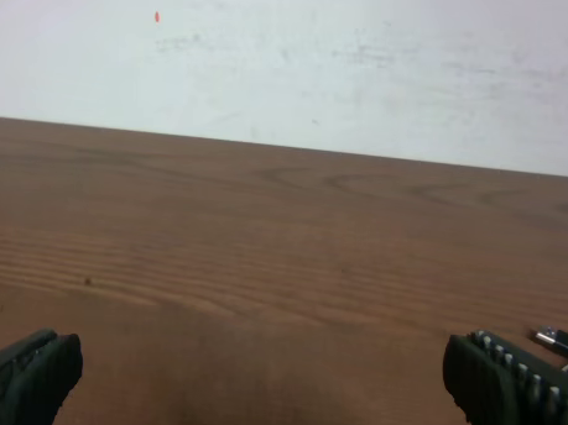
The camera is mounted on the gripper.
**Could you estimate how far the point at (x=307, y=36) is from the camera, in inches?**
Roughly 21.1 inches

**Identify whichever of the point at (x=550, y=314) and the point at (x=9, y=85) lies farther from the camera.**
The point at (x=9, y=85)

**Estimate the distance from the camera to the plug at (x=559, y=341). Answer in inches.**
Roughly 12.8 inches

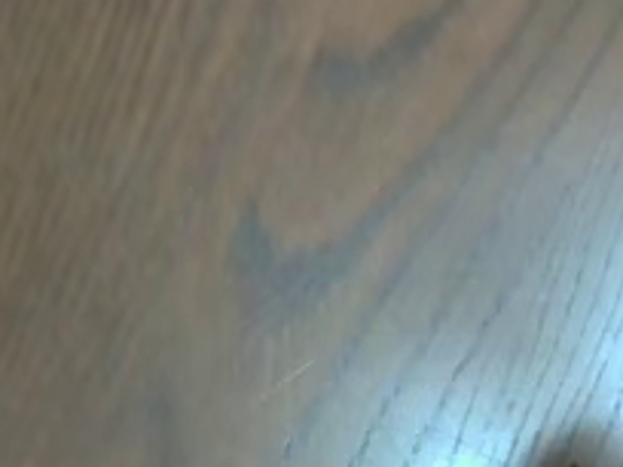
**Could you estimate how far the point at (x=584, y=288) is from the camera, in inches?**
Roughly 13.4 inches

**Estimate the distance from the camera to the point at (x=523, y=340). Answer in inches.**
Roughly 13.6 inches

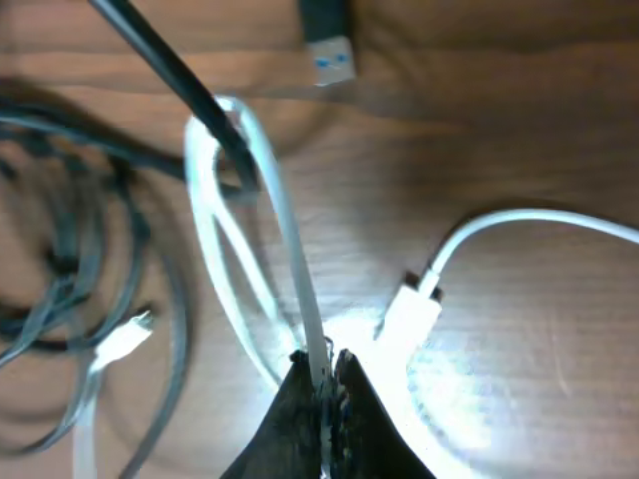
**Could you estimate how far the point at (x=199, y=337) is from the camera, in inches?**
Roughly 6.5 inches

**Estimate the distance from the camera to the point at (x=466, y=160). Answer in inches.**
Roughly 5.1 inches

